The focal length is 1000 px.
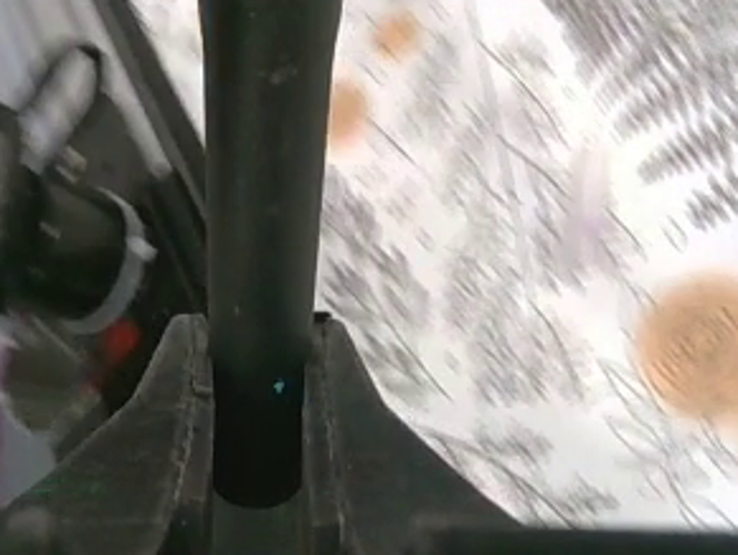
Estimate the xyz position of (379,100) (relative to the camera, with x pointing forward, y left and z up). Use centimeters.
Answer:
(39.2, -0.4, 7.0)

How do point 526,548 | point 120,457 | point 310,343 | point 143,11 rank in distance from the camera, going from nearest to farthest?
point 526,548 → point 120,457 → point 310,343 → point 143,11

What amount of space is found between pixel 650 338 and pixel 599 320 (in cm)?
1.7

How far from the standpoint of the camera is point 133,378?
0.44m

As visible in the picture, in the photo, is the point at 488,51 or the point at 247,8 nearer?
the point at 247,8

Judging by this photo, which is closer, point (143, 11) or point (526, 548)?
point (526, 548)

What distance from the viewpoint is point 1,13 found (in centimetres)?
59.9

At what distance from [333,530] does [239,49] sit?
2.01 inches

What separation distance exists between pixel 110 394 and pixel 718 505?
268 mm

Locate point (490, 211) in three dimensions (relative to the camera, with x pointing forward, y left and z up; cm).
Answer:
(34.9, -4.1, 2.3)

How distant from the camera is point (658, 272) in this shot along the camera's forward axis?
1.010 ft

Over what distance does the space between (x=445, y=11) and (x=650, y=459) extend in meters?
0.18

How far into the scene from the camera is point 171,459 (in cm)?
9.2

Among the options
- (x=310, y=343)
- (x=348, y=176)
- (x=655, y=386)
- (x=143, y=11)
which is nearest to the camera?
(x=310, y=343)

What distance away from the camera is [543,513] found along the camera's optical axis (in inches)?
12.31

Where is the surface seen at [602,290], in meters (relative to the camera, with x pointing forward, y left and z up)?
(0.318, -0.072, -0.004)

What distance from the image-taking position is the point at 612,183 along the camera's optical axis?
324 millimetres

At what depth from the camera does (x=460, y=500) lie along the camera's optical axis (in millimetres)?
85

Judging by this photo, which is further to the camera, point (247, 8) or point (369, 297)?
point (369, 297)

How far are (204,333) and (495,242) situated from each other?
22.0cm

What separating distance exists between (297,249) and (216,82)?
2.2 cm

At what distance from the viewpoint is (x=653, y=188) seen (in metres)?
0.32

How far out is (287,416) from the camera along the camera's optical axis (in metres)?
0.12
